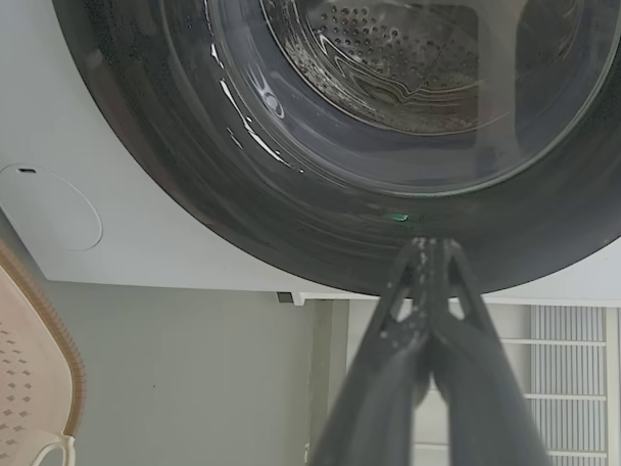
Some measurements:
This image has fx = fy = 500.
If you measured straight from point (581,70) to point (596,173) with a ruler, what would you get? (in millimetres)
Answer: ~86 mm
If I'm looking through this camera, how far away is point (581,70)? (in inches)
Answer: ~14.5 in
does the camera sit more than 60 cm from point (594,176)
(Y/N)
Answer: N
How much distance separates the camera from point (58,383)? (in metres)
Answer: ~0.571 m
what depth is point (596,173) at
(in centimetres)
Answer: ~37.7 cm
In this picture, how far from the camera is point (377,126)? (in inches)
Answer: ~19.3 in
